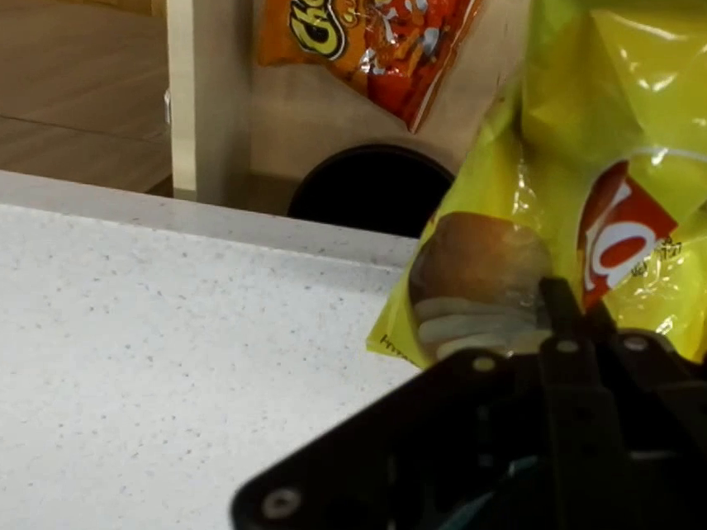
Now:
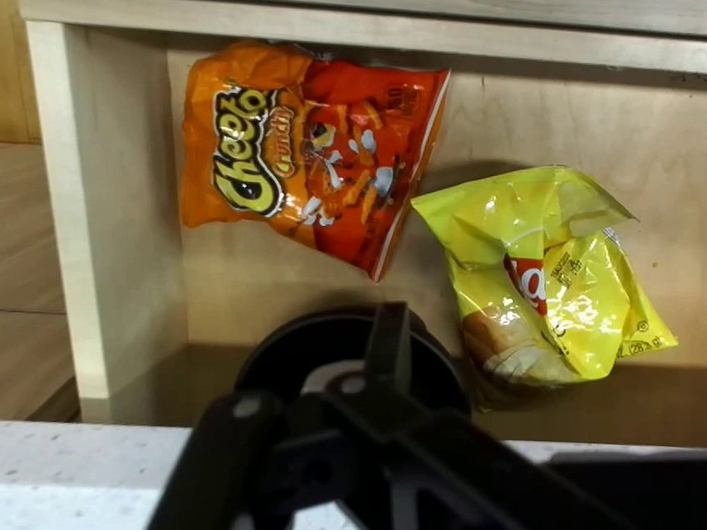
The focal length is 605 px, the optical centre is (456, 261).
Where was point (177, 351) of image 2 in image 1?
[241, 173]
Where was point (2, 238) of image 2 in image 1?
[79, 78]
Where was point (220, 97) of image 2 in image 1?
out of view
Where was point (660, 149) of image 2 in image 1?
hidden
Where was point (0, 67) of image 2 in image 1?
out of view
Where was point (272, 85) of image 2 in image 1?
out of view
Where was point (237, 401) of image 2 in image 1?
on the gripper
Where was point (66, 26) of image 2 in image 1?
out of view
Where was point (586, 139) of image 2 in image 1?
hidden
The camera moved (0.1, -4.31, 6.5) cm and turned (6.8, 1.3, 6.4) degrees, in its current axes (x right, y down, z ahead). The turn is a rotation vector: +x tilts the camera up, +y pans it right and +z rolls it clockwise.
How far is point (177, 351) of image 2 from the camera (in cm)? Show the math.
In image 1: (241, 173)
Lens distortion: small
Without the rotation = (241, 173) rotated by (-6.8, -1.3, -6.4) degrees = (223, 270)
Shift in y = 270 − 351 = -81 px
Pixels from centre = 270 − 261 = 9 px
Depth = (focal length × move down − pixels from centre × move ahead) ÷ shift = (605 × (-4.31) − 9 × 6.5) ÷ (-81) = (-2607.55 − 58.5) ÷ (-81) = -2666.05 ÷ (-81) = 32.9 cm
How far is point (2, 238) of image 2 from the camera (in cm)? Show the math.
In image 1: (79, 78)
Lens distortion: small
Without the rotation = (79, 78) rotated by (-6.8, -1.3, -6.4) degrees = (55, 195)
Shift in x = 55 − 2 = 53 px
Pixels from centre = 55 − 456 = -401 px
Depth = (focal length × move right − pixels from centre × move ahead) ÷ shift = (605 × 0.1 − (-401) × 6.5) ÷ 53 = (60.5 − (-2606.5)) ÷ 53 = 2667 ÷ 53 = 50.3 cm
